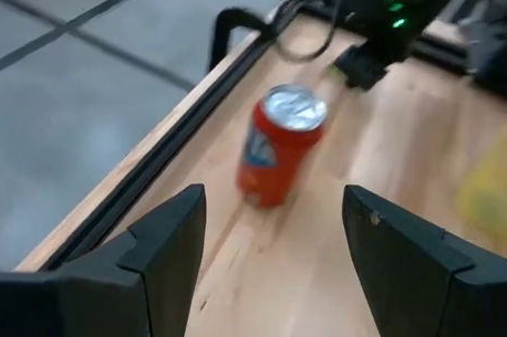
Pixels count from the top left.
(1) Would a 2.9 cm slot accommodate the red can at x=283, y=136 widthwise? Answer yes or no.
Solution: No
